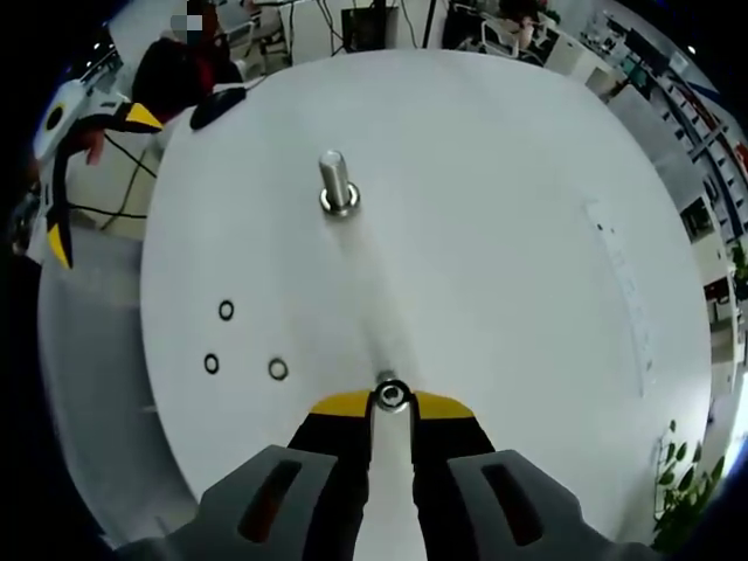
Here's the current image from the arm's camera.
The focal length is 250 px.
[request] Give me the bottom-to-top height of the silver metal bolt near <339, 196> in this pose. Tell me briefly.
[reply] I'd say 0.067 m.
